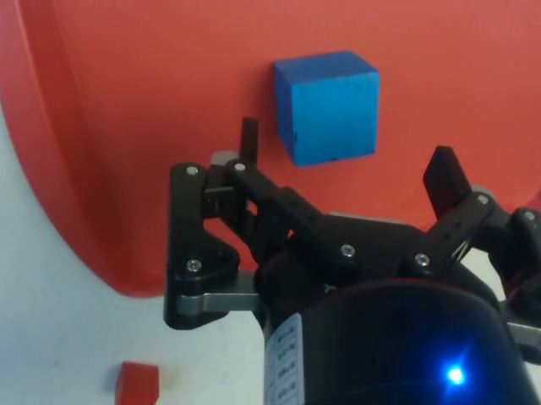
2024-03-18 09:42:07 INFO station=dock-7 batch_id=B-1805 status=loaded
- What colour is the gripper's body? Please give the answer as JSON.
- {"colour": "black"}
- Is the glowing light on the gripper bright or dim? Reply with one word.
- Bright
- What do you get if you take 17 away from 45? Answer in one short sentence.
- Taking 17 away from 45 leaves 28.
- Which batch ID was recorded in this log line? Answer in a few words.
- Batch B-1805
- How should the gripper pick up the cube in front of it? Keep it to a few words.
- Grip it gently by opposite sides
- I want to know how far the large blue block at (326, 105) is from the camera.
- Estimated at 27.7 centimeters.
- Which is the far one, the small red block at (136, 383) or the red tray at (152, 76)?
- It's the small red block.
